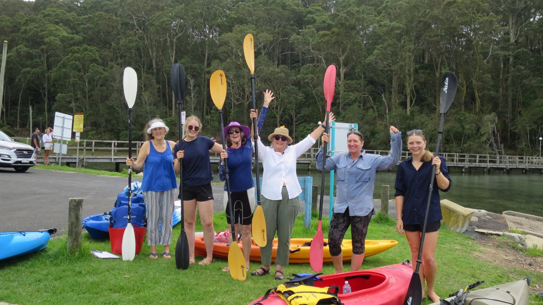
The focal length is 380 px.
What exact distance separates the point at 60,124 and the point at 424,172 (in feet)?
48.7

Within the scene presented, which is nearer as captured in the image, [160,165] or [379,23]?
[160,165]

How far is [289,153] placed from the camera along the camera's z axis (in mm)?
4008

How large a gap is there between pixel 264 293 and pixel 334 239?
0.84 m

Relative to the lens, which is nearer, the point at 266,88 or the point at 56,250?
the point at 56,250

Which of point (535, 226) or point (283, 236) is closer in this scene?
point (283, 236)

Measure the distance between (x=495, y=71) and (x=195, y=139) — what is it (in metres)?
45.1

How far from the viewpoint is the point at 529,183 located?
969 inches

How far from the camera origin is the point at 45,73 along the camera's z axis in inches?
1748

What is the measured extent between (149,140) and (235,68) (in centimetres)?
3477

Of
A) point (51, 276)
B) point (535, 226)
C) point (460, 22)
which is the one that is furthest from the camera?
point (460, 22)

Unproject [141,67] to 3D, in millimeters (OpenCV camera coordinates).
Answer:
(-15346, -10008, 45219)

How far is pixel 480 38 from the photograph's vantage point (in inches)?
1421

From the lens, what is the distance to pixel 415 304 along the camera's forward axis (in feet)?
10.3

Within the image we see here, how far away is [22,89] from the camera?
45938 millimetres

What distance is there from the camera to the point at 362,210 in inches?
142

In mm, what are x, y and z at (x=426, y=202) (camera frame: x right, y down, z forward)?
(1342, 435, 3309)

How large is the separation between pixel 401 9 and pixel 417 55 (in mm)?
5599

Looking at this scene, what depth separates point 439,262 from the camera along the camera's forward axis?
512 centimetres

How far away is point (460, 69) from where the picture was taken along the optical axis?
37625 mm

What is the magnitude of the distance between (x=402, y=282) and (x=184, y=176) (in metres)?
2.39

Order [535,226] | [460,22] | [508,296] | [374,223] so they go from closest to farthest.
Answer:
[508,296] < [374,223] < [535,226] < [460,22]

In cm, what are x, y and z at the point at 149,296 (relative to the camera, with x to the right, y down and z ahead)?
(-106, 125, 332)
